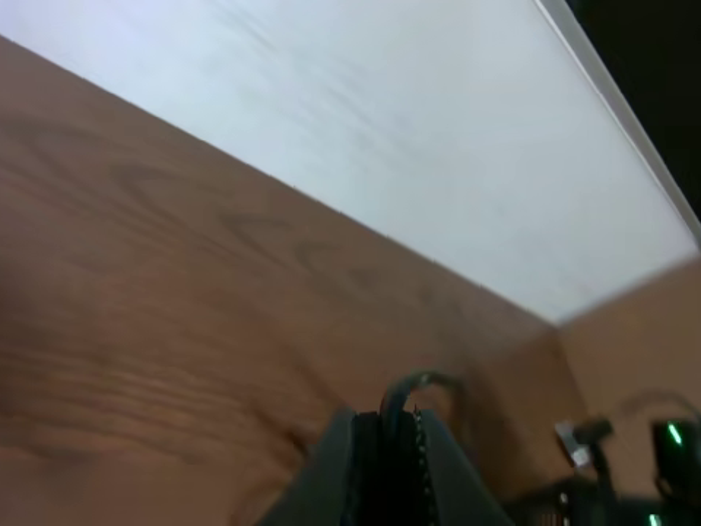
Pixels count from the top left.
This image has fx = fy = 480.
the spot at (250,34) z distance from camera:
0.467m.
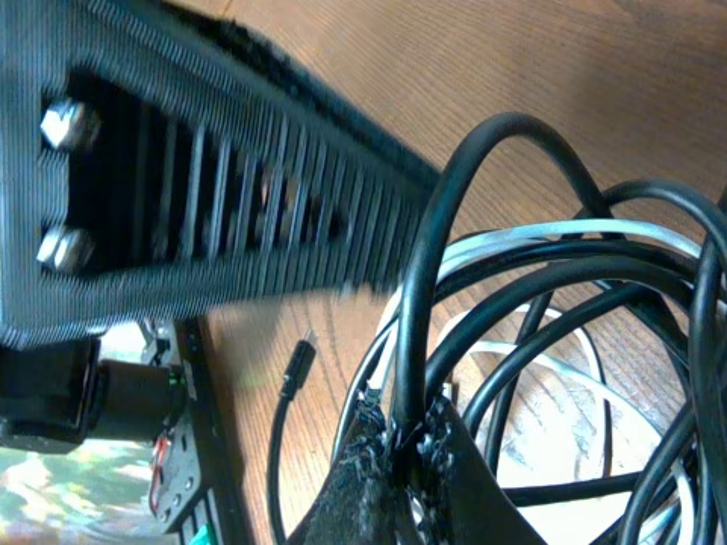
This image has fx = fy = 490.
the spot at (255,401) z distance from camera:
0.385m.
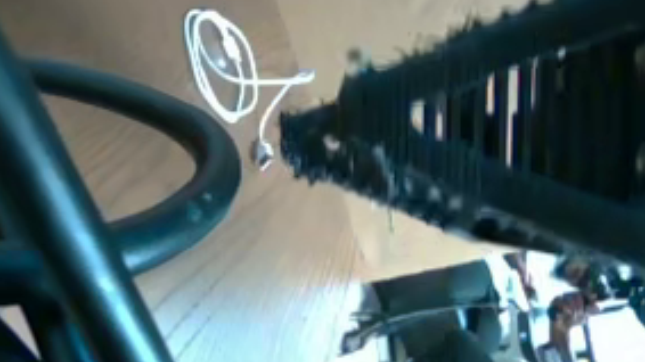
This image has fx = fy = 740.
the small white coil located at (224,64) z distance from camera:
0.658m.
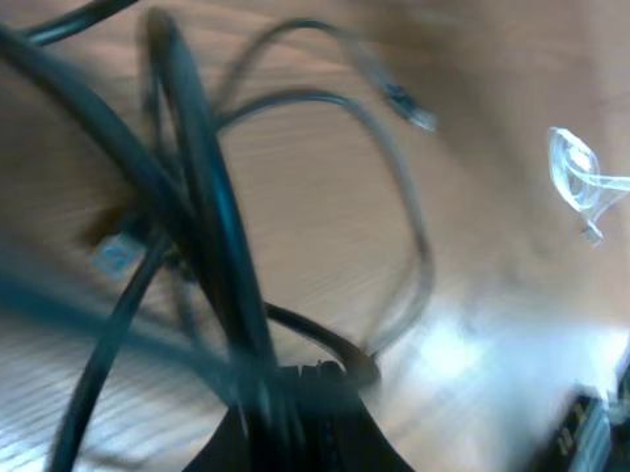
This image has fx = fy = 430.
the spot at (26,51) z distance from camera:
0.155m.
